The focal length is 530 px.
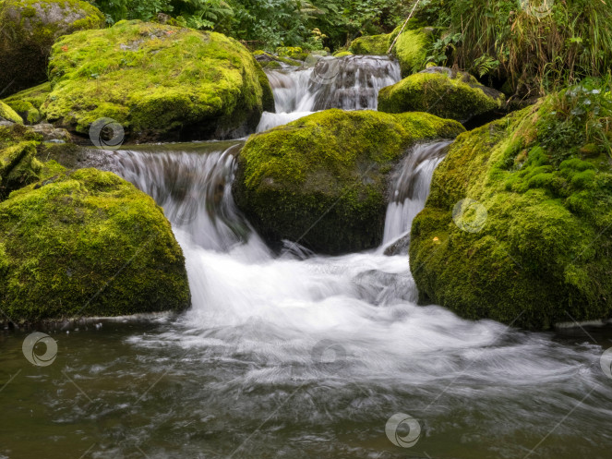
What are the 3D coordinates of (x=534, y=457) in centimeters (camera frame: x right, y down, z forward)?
(105, 105, 244)

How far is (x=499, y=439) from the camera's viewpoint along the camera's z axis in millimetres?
2617

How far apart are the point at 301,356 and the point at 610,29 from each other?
7.51m

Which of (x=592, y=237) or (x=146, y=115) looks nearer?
(x=592, y=237)

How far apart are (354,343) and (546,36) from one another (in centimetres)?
634

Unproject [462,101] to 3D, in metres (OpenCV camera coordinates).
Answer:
(2.58, -2.12, 8.71)

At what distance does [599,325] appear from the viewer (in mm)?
4199

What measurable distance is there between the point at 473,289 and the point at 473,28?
7021 mm

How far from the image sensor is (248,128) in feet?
33.4

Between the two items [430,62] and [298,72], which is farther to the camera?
[298,72]

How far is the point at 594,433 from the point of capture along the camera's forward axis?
2.68 m

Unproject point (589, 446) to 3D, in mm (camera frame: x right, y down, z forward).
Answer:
(1364, 1044, 2548)

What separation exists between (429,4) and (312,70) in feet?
9.83

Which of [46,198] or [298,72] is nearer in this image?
[46,198]

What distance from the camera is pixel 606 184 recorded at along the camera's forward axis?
416 centimetres

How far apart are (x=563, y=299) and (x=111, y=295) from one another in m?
3.70

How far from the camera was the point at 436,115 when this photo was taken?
8176 mm

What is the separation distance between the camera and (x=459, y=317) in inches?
177

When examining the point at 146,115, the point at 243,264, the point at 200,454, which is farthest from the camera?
the point at 146,115

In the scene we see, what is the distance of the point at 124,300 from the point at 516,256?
3.27 meters

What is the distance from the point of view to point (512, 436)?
2.64 metres

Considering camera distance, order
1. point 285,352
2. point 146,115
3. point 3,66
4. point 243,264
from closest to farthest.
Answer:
point 285,352, point 243,264, point 146,115, point 3,66

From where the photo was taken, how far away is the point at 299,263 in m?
6.32
